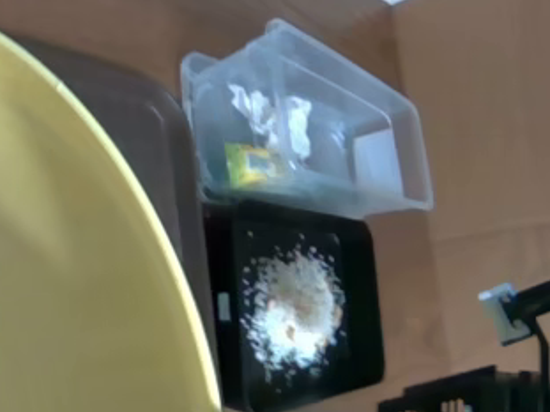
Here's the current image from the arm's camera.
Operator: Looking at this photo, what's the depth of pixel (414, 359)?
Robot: 84.9 centimeters
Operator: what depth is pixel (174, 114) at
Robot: 49.4 centimeters
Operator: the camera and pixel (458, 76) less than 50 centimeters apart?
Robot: no
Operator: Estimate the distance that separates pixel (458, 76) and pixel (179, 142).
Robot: 63.4 centimeters
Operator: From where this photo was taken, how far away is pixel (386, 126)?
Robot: 74.5 centimeters
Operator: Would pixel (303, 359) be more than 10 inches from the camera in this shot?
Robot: yes
